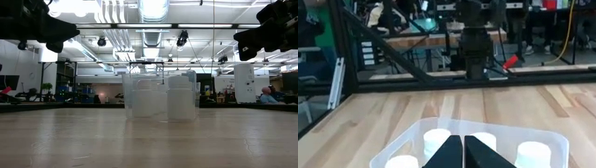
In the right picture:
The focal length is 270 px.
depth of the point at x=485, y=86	74.1 cm.
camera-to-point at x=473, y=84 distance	74.1 cm.
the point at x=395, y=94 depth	74.7 cm.
